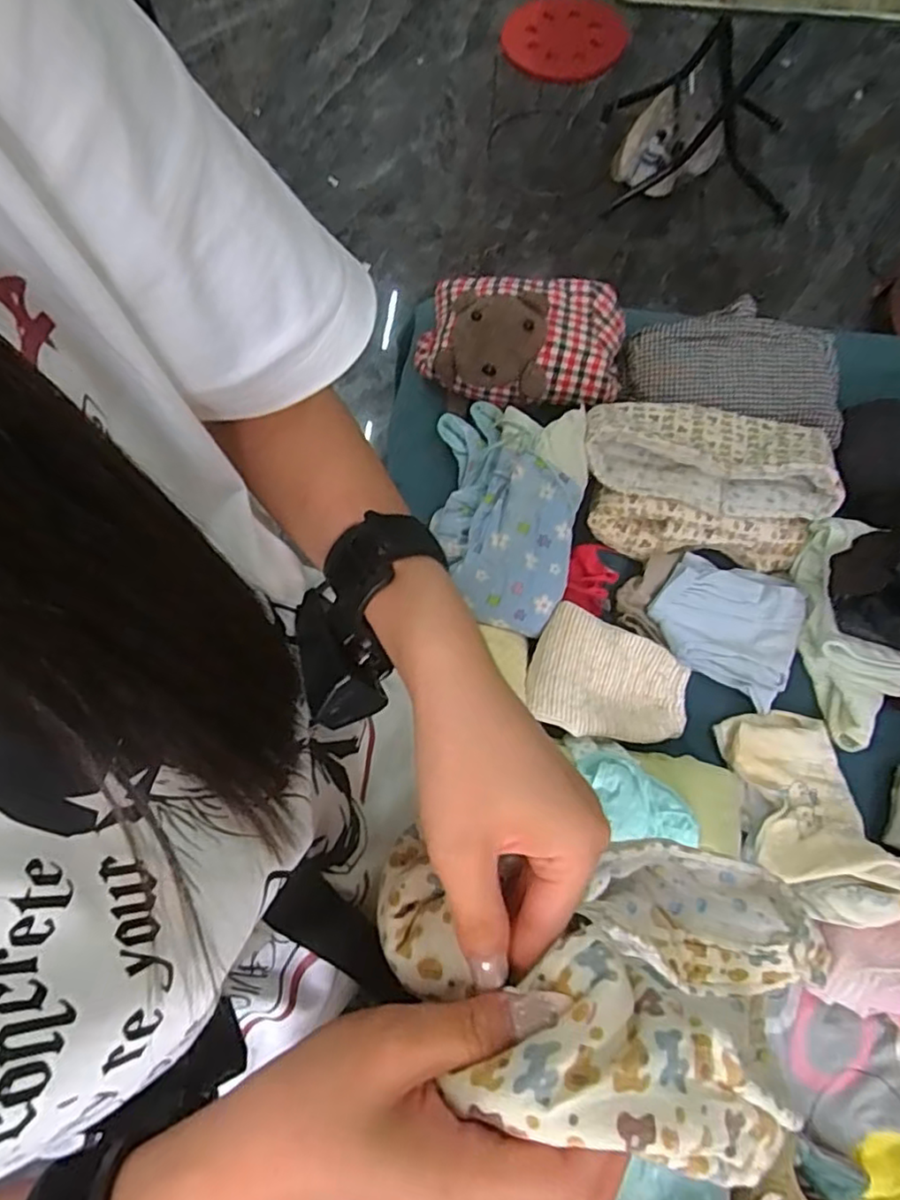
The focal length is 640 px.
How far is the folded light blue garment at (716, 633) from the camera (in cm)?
80.3
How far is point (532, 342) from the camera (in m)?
0.851
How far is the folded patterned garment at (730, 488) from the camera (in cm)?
82.8
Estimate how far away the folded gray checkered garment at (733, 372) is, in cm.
90.0
